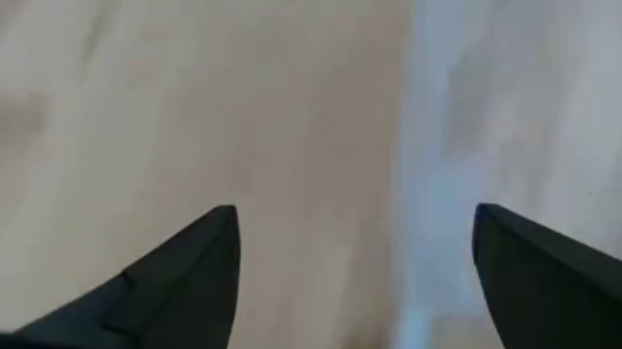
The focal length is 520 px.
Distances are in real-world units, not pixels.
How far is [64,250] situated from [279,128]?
95mm

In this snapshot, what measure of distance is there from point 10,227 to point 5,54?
8.1 centimetres

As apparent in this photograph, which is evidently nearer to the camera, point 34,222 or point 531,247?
point 531,247

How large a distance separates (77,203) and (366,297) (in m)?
0.116

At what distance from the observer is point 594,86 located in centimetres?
21.7

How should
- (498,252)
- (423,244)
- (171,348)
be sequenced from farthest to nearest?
(423,244) > (498,252) > (171,348)

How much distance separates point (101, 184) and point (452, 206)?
0.137 metres

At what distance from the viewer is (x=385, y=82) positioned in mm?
219

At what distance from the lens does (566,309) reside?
0.075 meters

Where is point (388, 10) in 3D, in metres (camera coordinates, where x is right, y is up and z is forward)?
(0.035, 0.075, 0.232)

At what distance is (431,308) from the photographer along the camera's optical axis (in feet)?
0.612

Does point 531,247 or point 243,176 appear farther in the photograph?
point 243,176

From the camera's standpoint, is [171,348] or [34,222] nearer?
[171,348]

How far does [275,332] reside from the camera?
0.604 feet

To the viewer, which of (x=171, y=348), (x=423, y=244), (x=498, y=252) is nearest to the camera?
(x=171, y=348)

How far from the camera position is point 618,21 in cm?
22.9

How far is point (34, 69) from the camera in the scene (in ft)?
0.729

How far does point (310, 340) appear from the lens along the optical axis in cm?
18.3

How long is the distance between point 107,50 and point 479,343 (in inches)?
7.55

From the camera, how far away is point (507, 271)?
0.299ft

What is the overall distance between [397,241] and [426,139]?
4.4 centimetres

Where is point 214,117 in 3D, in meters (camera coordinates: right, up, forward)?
(-0.040, 0.024, 0.214)

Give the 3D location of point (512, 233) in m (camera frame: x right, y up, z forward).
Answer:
(0.035, -0.010, 0.090)
